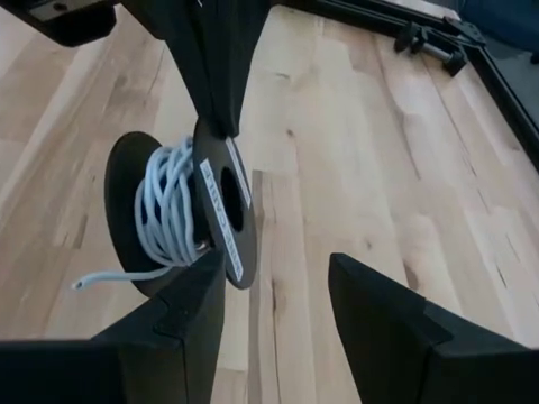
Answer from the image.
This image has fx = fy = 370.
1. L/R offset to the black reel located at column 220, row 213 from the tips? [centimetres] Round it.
left by 2 centimetres
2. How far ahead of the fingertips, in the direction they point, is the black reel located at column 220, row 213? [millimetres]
19 millimetres
